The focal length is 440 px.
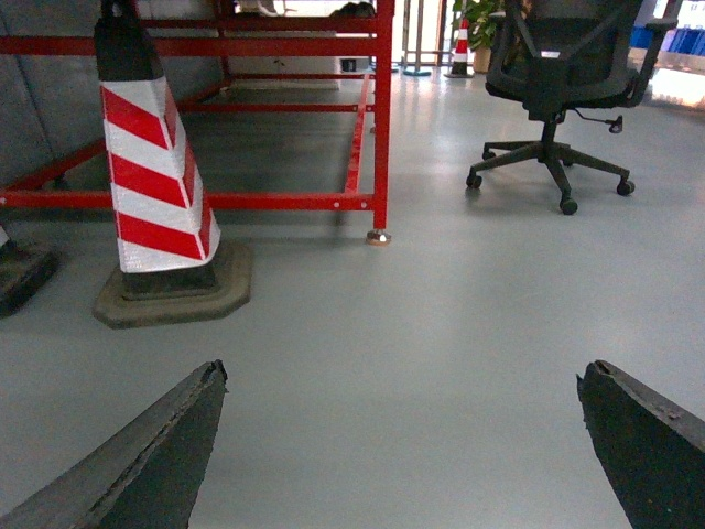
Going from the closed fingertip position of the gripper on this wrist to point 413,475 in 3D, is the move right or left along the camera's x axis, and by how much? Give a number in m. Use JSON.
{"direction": "right", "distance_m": 0.080}

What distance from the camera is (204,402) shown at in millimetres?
91

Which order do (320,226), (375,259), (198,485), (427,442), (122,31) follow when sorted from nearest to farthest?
(198,485), (427,442), (122,31), (375,259), (320,226)

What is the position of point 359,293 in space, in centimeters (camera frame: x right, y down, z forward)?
(-0.2, 5.6, 116.2)

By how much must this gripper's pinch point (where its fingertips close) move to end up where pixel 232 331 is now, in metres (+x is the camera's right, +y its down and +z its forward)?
(-0.307, 0.114, 0.926)

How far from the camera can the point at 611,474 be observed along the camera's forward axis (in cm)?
8.8

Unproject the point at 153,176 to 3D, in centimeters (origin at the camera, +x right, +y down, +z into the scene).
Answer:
(-46.2, -21.4, 97.8)

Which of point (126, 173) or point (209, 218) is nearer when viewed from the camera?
point (126, 173)

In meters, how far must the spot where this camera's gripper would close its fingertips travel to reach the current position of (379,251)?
1.268

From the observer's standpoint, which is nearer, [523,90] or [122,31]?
[122,31]

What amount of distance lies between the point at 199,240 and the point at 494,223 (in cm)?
99.2

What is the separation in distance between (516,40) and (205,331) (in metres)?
1.452

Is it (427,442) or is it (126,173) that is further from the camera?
(126,173)

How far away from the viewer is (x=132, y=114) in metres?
0.919

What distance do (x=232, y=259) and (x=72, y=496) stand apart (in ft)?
4.033

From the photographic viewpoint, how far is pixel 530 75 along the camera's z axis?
1502mm

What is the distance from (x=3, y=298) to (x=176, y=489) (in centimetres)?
126.9

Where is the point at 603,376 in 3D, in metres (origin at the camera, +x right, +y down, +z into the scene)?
(0.049, 0.021, 0.089)

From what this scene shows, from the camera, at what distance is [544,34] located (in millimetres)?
1500

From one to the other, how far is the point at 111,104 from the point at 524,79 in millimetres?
1372

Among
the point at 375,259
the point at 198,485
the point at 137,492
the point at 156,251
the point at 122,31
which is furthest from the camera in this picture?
the point at 375,259

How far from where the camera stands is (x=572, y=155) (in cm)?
183.8

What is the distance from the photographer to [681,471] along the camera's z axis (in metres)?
0.070

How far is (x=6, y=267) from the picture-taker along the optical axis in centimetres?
113.7

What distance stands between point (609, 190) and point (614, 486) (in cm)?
205.0

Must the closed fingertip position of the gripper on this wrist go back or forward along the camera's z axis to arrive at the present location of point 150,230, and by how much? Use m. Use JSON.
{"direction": "forward", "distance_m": 0.923}

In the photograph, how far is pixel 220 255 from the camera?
47.98 inches
